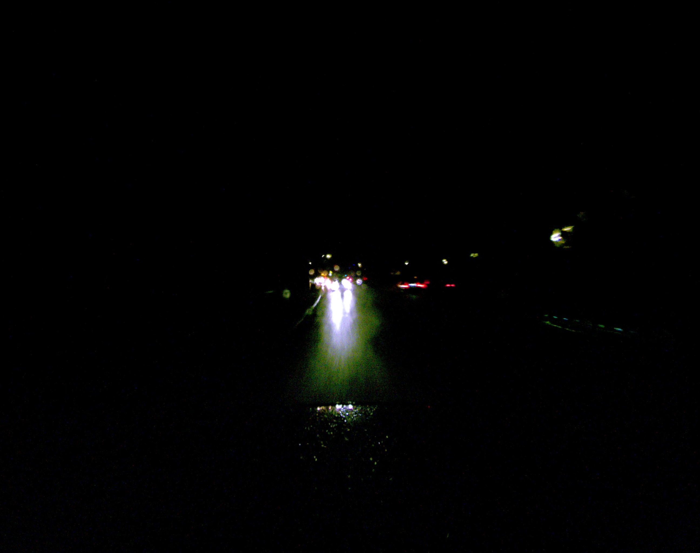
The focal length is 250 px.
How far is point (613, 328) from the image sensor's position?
7.11m

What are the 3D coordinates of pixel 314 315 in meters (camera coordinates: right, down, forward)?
(-1.67, 1.64, 11.12)

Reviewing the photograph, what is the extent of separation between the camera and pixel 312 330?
8.04 m

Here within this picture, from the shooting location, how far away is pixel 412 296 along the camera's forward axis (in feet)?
66.2

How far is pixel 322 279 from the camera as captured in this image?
70.0m

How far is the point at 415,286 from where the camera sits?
18.1m

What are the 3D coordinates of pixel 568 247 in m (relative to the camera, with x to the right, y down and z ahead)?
(32.59, -4.75, 36.99)

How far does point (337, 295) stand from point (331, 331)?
14.9 m

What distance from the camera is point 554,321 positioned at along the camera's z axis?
321 inches

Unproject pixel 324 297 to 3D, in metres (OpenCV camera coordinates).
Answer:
(-2.30, 1.52, 21.02)

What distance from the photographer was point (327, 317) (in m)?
10.6

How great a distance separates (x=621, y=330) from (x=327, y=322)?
28.6 ft

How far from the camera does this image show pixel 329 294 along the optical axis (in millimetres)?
23802

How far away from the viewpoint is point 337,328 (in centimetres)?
811
